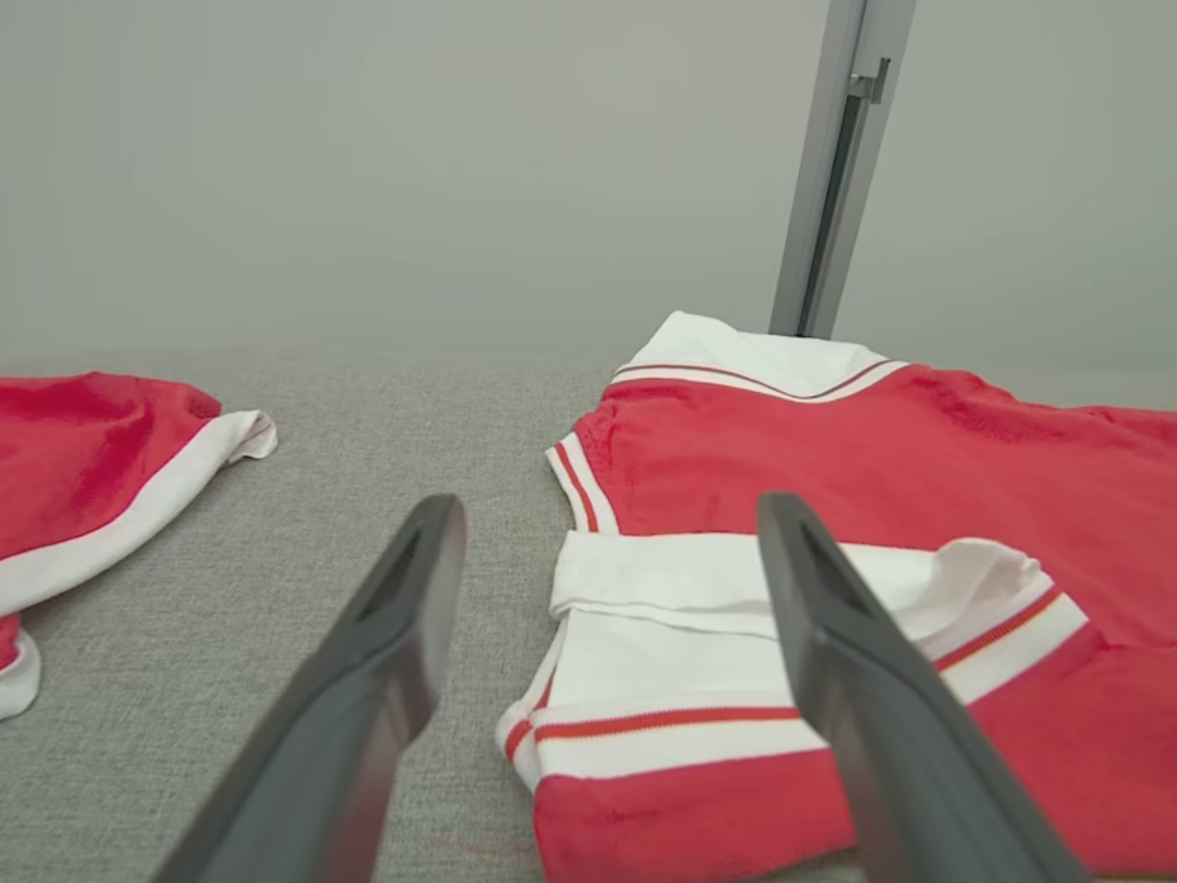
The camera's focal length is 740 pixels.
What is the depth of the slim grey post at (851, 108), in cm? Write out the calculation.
Physical span ≈ 6.5 cm
Edge pixels: (813, 100), (886, 116)
Apparent span = √((886 - 813)² + (116 - 100)²) = 75 px
Depth = focal length · physical span / apparent span = 740 · 6.5 / 75 = 64.1 cm
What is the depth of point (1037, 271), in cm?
71.6
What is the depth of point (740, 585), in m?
0.216
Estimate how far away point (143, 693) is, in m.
0.202
